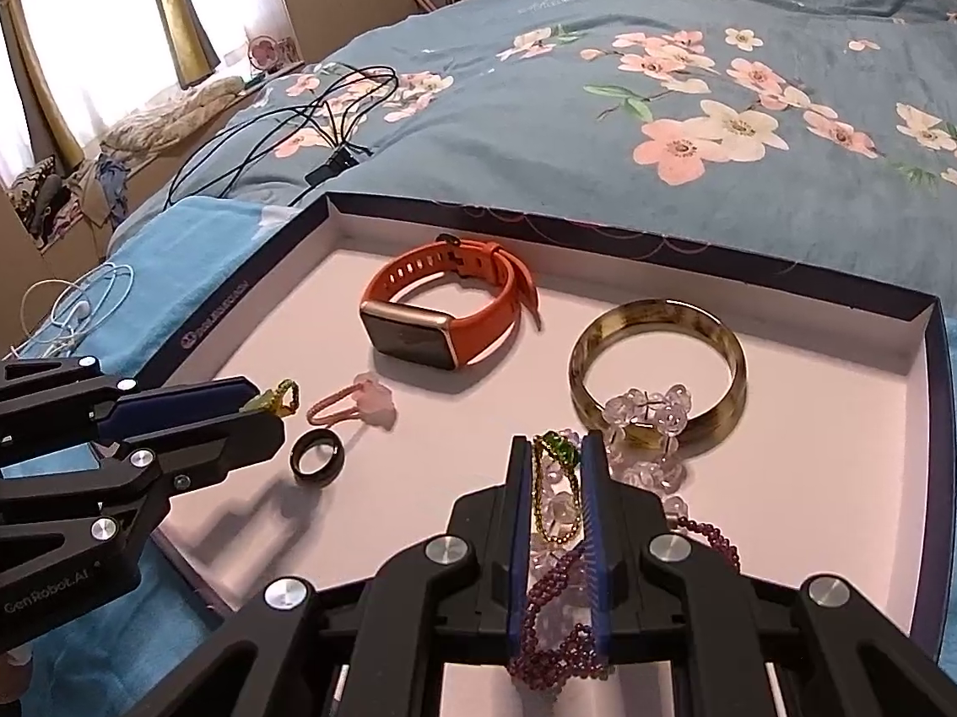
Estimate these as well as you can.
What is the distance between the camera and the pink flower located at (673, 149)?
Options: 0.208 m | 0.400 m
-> 0.400 m
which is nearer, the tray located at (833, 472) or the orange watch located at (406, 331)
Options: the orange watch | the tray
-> the tray
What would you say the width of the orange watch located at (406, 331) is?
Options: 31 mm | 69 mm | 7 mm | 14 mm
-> 69 mm
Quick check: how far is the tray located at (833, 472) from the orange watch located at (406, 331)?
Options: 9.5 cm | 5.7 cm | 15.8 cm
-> 15.8 cm
